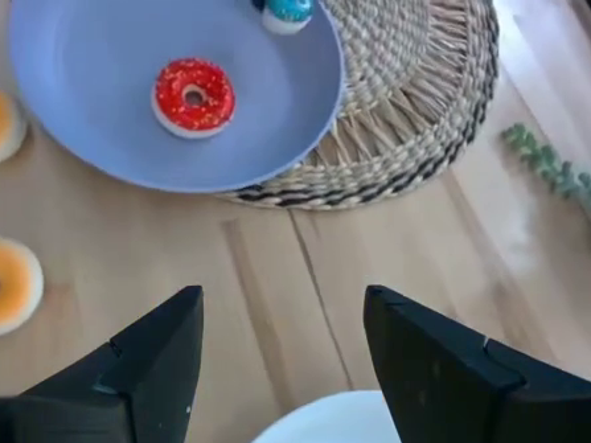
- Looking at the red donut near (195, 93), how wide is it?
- Approximately 4.8 centimetres.
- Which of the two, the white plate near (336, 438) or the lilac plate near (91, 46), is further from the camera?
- The lilac plate is farther.
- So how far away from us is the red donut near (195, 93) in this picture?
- That's 25.5 centimetres.
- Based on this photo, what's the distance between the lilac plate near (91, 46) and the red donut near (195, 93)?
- Around 7.5 centimetres.
